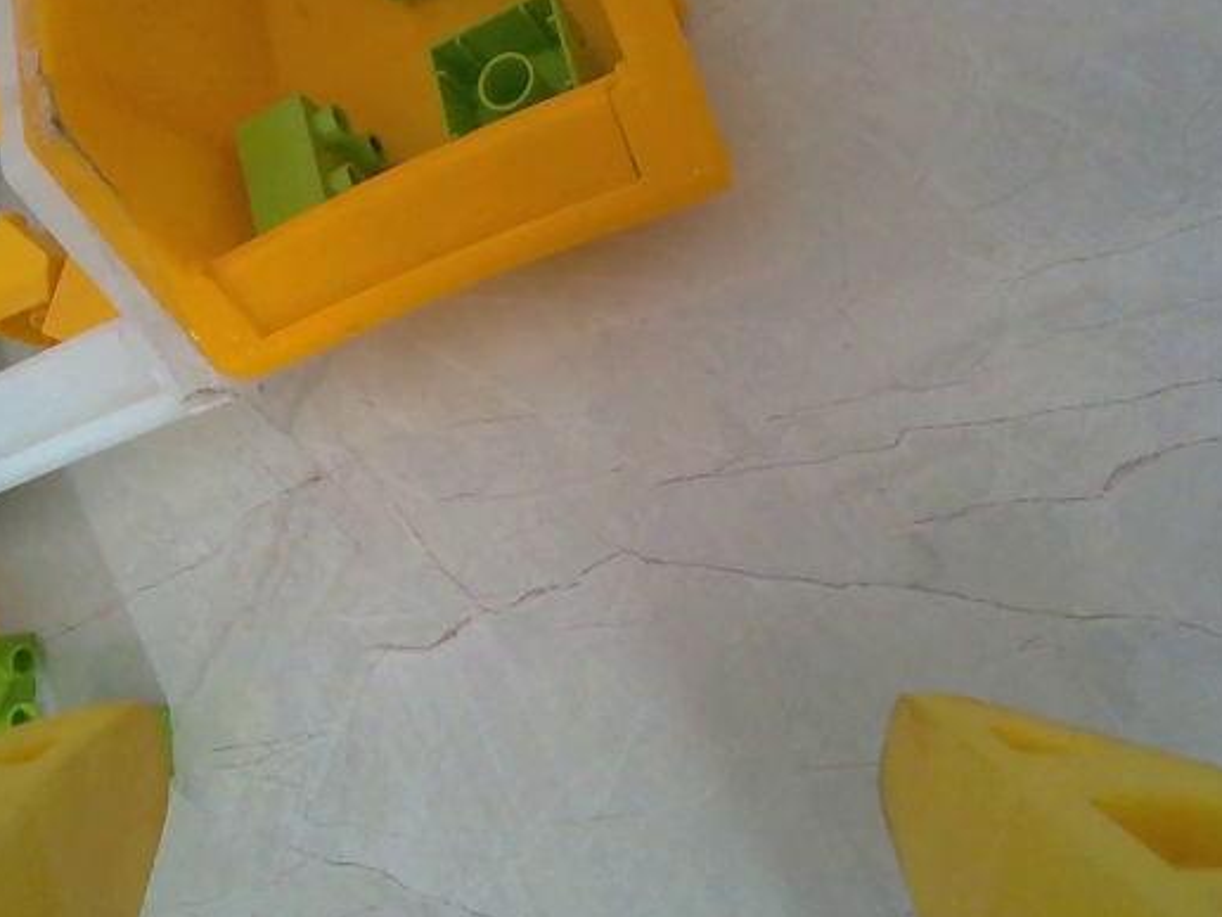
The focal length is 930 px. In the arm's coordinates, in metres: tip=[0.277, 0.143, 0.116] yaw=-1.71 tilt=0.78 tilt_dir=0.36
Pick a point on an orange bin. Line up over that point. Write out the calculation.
Orange bin: pixel (470, 216)
Where the gripper would land: (742, 669)
Offset right in the picture ~ -0.040 m
Offset up in the picture ~ 0.088 m
Picture right, in the arm's axes = (cos(yaw), sin(yaw)) = (cos(-1.71), sin(-1.71)) = (-0.139, -0.990)
Picture up, in the arm's axes = (-sin(yaw), cos(yaw)) = (0.990, -0.139)
Move = offset right * picture right + offset up * picture up = -0.040 * (-0.139, -0.990) + 0.088 * (0.990, -0.139) = (0.093, 0.027) m
Target = tip + move = (0.277, 0.143) + (0.093, 0.027) = (0.370, 0.170) m
Length of the move = sqrt(0.093**2 + 0.027**2) = 0.097 m
Lined up before the move (within 0.02 m)? 0.097 >= 0.02, so no
